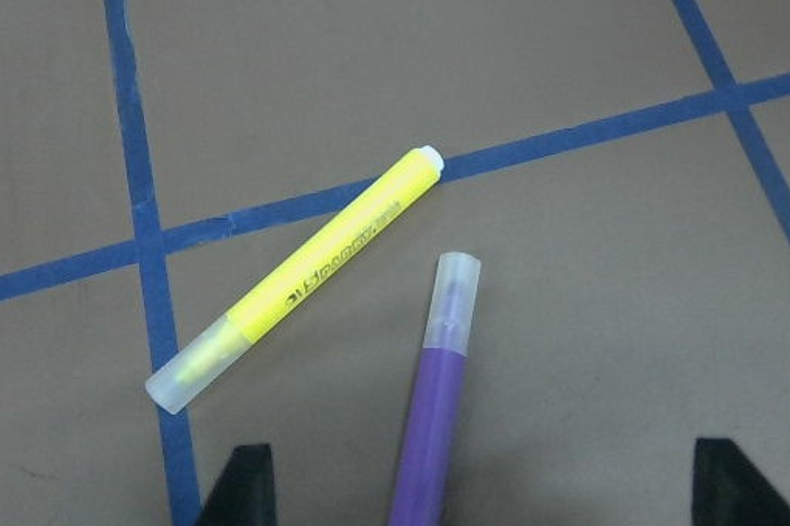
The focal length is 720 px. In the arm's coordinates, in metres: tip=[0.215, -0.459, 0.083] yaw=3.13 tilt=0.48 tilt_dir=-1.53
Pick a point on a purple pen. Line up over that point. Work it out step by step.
Purple pen: at (414, 517)
Where the gripper would land: (469, 465)
Gap right in the picture ≈ -0.018 m
Gap up in the picture ≈ -0.015 m
Picture right, in the arm's axes = (cos(yaw), sin(yaw)) = (cos(3.13), sin(3.13)) = (-1.000, 0.012)
Picture up, in the arm's axes = (-sin(yaw), cos(yaw)) = (-0.012, -1.000)
Move = gap right · picture right + gap up · picture up = -0.018 · (-1.000, 0.012) + (-0.015) · (-0.012, -1.000) = (0.018, 0.015) m
Goal = tip + move = (0.215, -0.459) + (0.018, 0.015) = (0.233, -0.444) m
Length of the move = √(0.018² + 0.015²) = 0.023 m
Lined up before the move (within 0.02 m)? 0.023 ≥ 0.02, so no
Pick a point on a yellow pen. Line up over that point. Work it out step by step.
Yellow pen: at (312, 265)
Where the gripper would land: (469, 465)
Gap right in the picture ≈ -0.054 m
Gap up in the picture ≈ 0.066 m
Picture right, in the arm's axes = (cos(yaw), sin(yaw)) = (cos(3.13), sin(3.13)) = (-1.000, 0.012)
Picture up, in the arm's axes = (-sin(yaw), cos(yaw)) = (-0.012, -1.000)
Move = gap right · picture right + gap up · picture up = -0.054 · (-1.000, 0.012) + 0.066 · (-0.012, -1.000) = (0.053, -0.067) m
Goal = tip + move = (0.215, -0.459) + (0.053, -0.067) = (0.268, -0.526) m
Length of the move = √(0.053² + (-0.067)²) = 0.085 m
Lined up before the move (within 0.02 m)? 0.085 ≥ 0.02, so no
